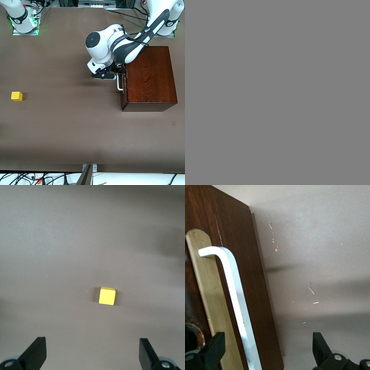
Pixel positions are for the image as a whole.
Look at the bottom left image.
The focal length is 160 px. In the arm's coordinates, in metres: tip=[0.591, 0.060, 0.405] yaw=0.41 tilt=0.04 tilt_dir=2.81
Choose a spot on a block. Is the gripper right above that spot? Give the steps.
Block: pixel (106, 296)
Going straight down, the gripper lands at: (103, 292)
Offset right in the picture ≈ 0.013 m
Offset up in the picture ≈ -0.013 m
Picture right, in the arm's axes = (cos(yaw), sin(yaw)) = (cos(0.41), sin(0.41)) = (0.917, 0.399)
Picture up, in the arm's axes = (-sin(yaw), cos(yaw)) = (-0.399, 0.917)
Move = offset right × picture right + offset up × picture up = 0.013 × (0.917, 0.399) + (-0.013) × (-0.399, 0.917) = (0.017, -0.007) m
Target = tip + move = (0.591, 0.060) + (0.017, -0.007) = (0.608, 0.053) m
Distance to move = √(0.017² + (-0.007)²) = 0.018 m
Lined up (within 0.02 m)? 0.018 < 0.02, so yes
